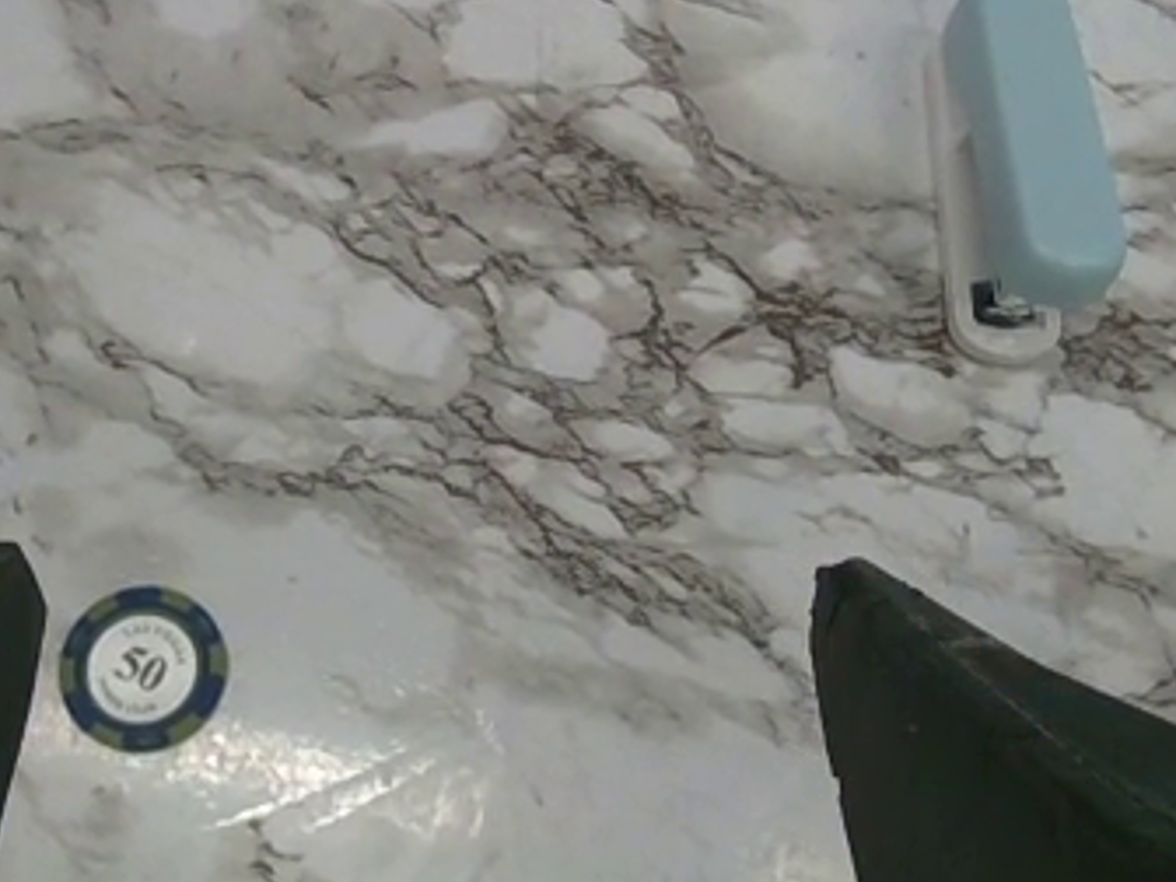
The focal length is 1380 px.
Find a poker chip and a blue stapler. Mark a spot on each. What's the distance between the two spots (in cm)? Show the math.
Poker chip: pixel (145, 652), depth ≈ 33.2 cm
Blue stapler: pixel (1023, 176), depth ≈ 34.1 cm
Gap in the image plane ≈ 24.6 cm
Depth gap = 34.1 - 33.2 = 0.9 cm
Distance = √(gap in the image plane² + depth gap²) = √(24.6² + 0.9²) = 24.6 cm
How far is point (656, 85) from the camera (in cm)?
39.9
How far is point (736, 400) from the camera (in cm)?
36.5
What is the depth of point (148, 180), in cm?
37.8
